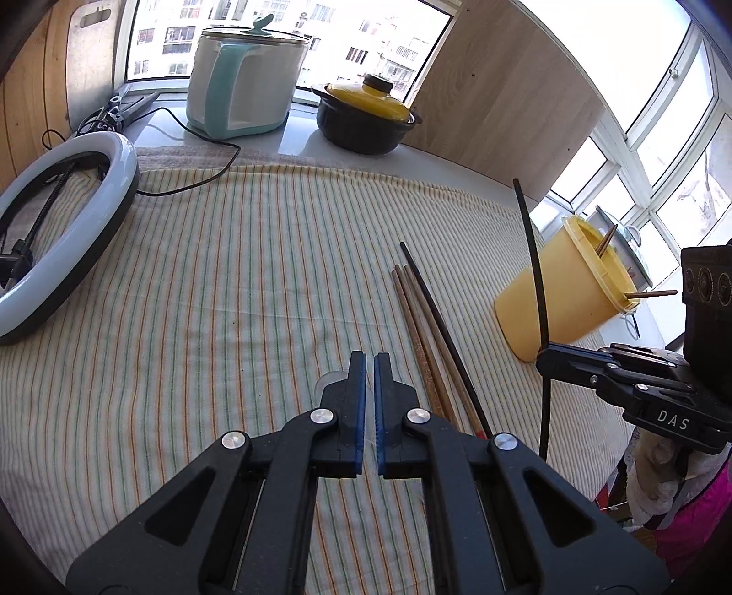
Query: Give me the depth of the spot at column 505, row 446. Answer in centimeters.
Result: Approximately 6.2 cm.
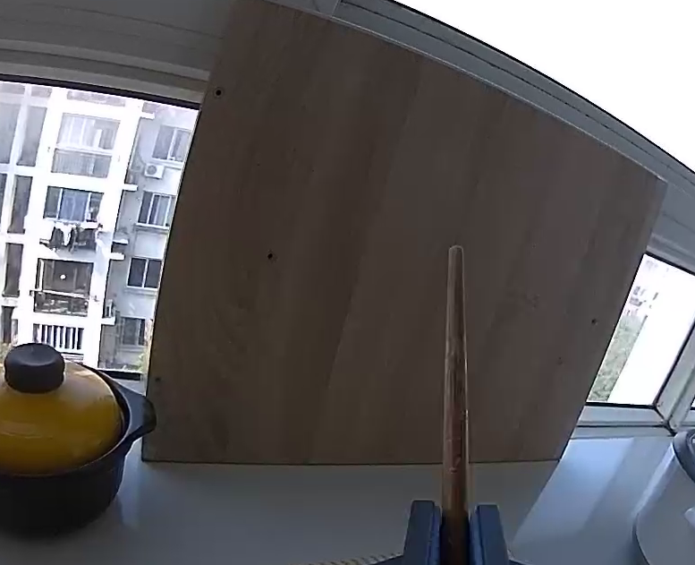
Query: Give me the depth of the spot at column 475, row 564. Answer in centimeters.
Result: Approximately 8.7 cm.
